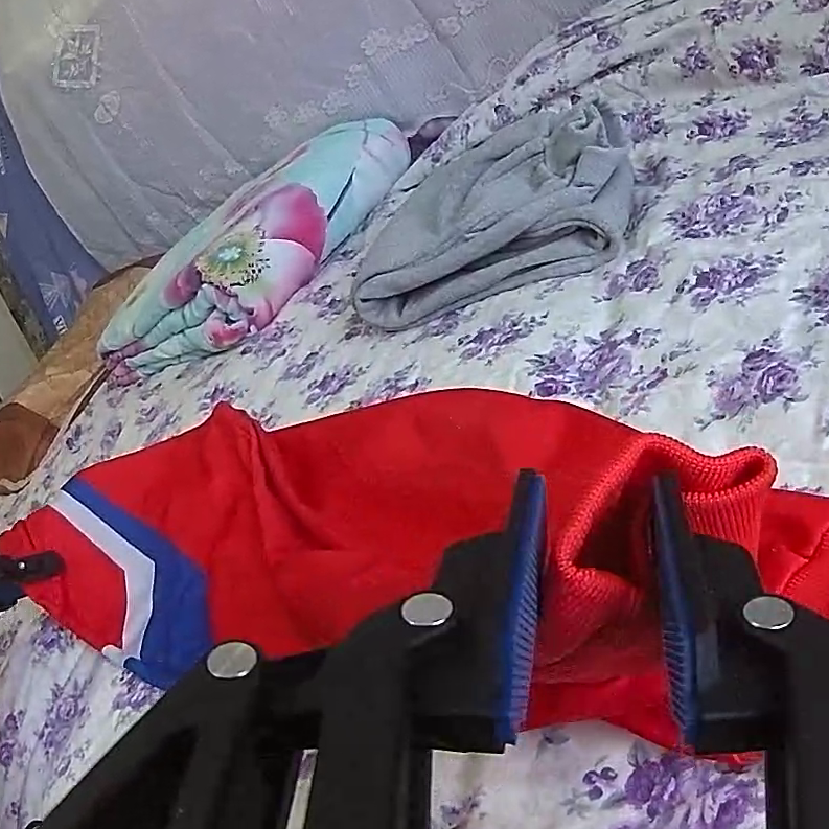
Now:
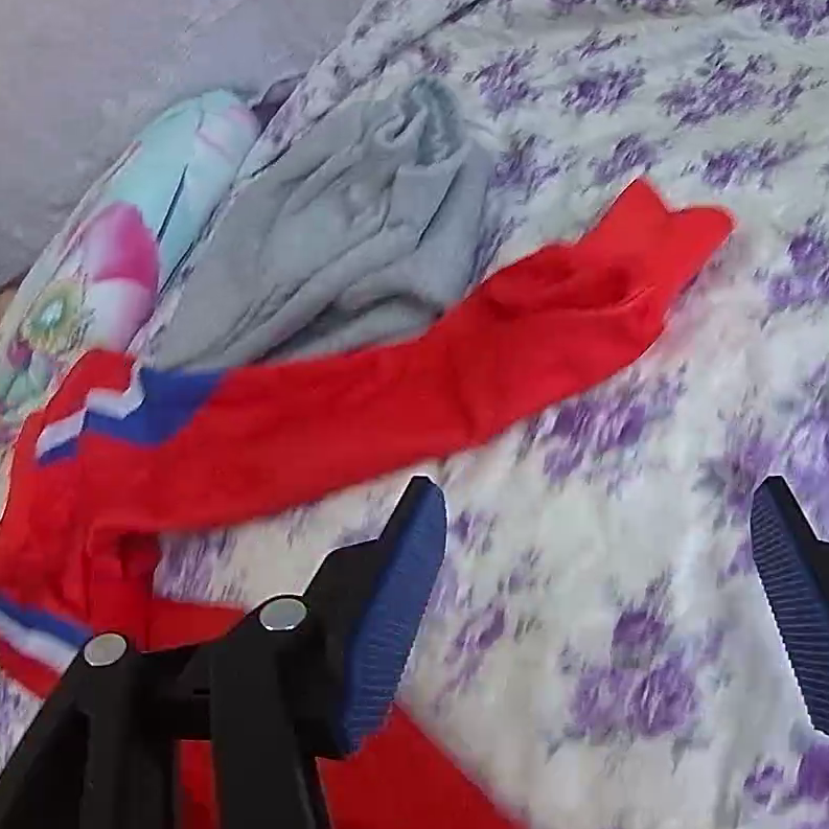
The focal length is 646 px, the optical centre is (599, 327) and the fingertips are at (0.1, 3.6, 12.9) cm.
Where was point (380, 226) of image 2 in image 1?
[567, 184]
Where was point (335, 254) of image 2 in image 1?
[530, 200]
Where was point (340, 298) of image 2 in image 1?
[534, 226]
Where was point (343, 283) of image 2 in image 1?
[539, 216]
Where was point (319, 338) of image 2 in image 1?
[510, 256]
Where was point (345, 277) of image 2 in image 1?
[541, 212]
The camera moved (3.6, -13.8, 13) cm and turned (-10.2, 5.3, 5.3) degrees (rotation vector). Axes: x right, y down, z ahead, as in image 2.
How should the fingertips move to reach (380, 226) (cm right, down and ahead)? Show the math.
Match in image 1: (567, 184)
Lens distortion: small
With the camera's turn undone = (567, 184) rotated by (10.2, -5.3, -5.3) degrees = (483, 62)
Disparity in y = 62 − 226 = -164 px
Pixels from centre = 62 − 327 = -265 px
Depth = (focal length × move down − pixels from centre × move ahead) / disparity = (646 × (-13.8) − (-265) × 13) / (-164) = (-8914.8 − (-3445)) / (-164) = -5469.8 / (-164) = 33.4 cm
Right of the camera ≈ -12.0 cm
Down from the camera ≈ -5.5 cm
Offset = (right, down, depth) − fingertips = (-12.0, -5.5, 33.4) − (0.1, 3.6, 12.9) = (-12.1, -9.1, 20.5) cm
Between the fingers? no
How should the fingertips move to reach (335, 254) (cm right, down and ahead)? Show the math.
Match in image 1: (530, 200)
Lens distortion: noticeable, but triangulation still works here
With the camera's turn undone = (530, 200) rotated by (10.2, -5.3, -5.3) degrees = (446, 82)
Disparity in y = 82 − 254 = -172 px
Pixels from centre = 82 − 327 = -245 px
Depth = (focal length × move down − pixels from centre × move ahead) / disparity = (646 × (-13.8) − (-245) × 13) / (-172) = (-8914.8 − (-3185)) / (-172) = -5729.8 / (-172) = 33.3 cm
Right of the camera ≈ -14.6 cm
Down from the camera ≈ -4.0 cm
Offset = (right, down, depth) − fingertips = (-14.6, -4.0, 33.3) − (0.1, 3.6, 12.9) = (-14.7, -7.6, 20.4) cm
Between the fingers? no
